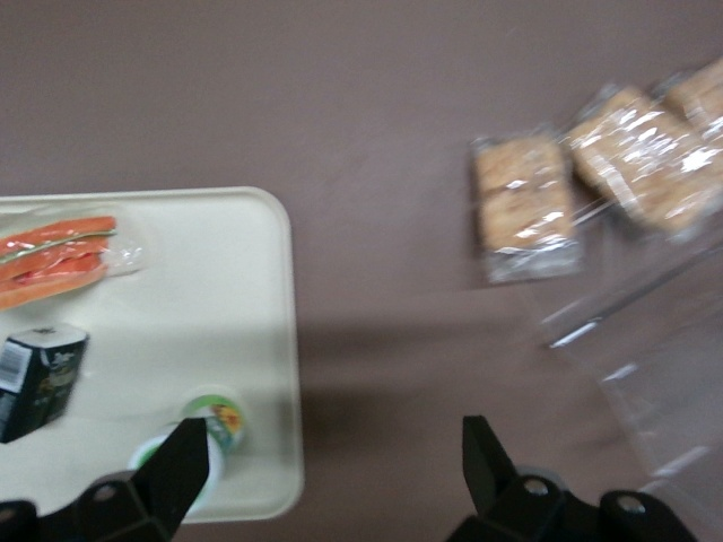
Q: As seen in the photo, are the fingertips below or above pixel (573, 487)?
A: above
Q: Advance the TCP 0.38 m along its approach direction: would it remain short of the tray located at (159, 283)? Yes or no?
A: no
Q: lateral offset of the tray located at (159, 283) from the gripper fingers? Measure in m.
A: left by 0.158
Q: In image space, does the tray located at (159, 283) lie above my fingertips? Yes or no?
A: yes
